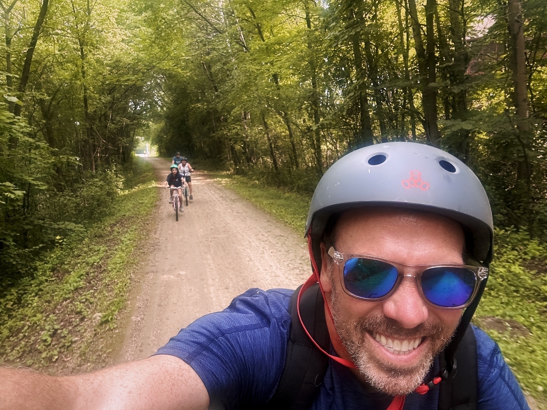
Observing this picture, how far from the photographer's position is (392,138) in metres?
8.12

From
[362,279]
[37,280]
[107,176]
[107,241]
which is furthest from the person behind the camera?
[107,176]

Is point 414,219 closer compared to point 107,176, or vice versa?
point 414,219

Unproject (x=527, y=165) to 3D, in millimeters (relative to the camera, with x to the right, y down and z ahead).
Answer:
(4441, -688, 5426)

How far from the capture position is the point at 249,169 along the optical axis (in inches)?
806

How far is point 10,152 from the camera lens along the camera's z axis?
7.00m

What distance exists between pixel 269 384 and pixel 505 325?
3.57 meters

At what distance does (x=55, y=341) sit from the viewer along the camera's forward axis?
4133 mm

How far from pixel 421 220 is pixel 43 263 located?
26.6 ft

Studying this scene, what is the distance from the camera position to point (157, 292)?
525 centimetres

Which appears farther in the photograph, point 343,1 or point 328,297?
point 343,1

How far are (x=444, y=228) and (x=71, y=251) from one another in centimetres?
864

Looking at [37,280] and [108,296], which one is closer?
[108,296]

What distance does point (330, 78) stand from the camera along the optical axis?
9.31m

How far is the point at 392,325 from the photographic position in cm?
117

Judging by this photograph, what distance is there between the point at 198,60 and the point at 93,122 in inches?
271

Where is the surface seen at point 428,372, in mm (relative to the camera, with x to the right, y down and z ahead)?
(637, 691, 1278)

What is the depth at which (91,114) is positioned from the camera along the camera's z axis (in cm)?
1716

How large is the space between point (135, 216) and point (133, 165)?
26623mm

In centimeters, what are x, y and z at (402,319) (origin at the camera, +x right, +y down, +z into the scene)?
(48, 43, 116)

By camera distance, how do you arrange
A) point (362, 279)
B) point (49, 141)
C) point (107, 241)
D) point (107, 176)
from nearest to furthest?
point (362, 279) → point (107, 241) → point (49, 141) → point (107, 176)

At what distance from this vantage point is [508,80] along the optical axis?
576 centimetres

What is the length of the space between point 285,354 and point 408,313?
546mm
